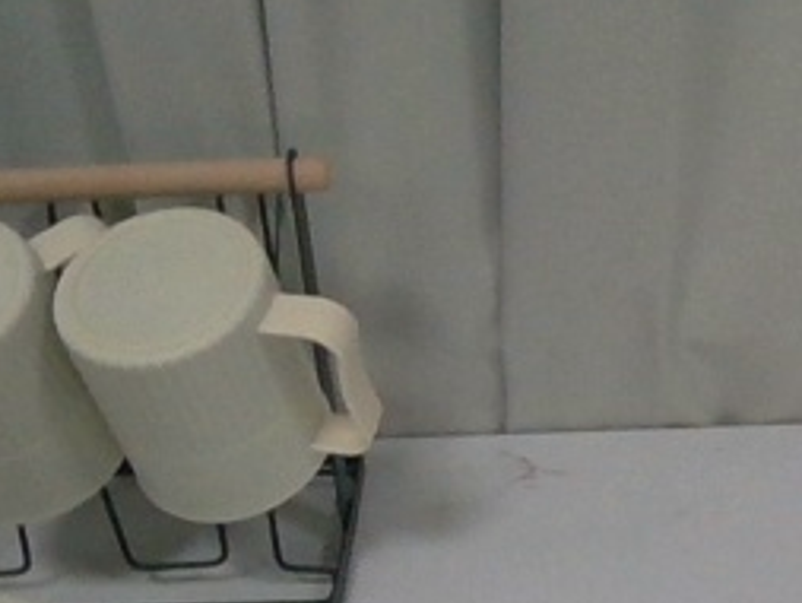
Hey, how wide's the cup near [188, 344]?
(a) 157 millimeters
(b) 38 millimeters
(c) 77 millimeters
c
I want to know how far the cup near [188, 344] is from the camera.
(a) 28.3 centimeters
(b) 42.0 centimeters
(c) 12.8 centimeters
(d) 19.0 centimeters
b
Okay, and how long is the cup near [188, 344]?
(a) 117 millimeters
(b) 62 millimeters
a
